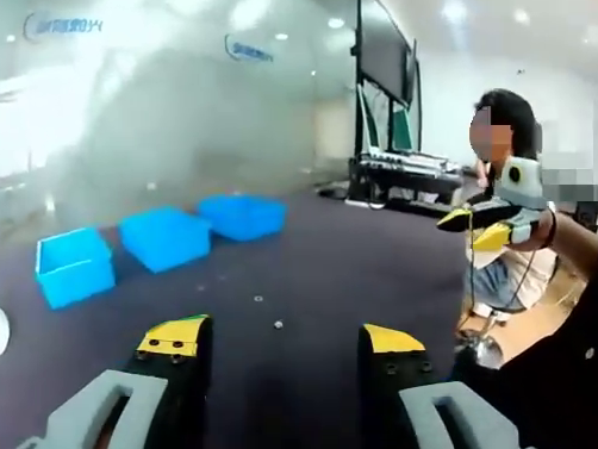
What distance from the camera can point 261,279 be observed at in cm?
34.5

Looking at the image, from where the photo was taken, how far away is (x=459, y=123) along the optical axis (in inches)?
109.43

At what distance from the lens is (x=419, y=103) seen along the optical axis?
10.224 feet

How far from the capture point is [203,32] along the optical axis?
0.56 meters

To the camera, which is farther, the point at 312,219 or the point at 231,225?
the point at 312,219

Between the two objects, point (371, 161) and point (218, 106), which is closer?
point (218, 106)

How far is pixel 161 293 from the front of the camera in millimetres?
282

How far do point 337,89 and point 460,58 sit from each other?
2.67 metres

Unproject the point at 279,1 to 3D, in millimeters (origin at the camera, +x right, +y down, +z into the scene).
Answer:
(-70, -909, 735)

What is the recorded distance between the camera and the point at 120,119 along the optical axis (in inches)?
18.58

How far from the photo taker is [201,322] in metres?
0.10

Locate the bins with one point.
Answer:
(164, 236)

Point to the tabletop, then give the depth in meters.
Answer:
(330, 261), 0.403 meters

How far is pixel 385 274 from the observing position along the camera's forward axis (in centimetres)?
35.9

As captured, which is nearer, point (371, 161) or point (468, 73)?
point (371, 161)

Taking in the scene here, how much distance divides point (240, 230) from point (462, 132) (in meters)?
3.55

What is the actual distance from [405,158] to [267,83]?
559mm

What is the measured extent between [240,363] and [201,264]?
0.658 ft

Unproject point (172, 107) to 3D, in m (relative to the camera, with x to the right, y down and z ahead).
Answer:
(-0.344, -0.317, 0.576)
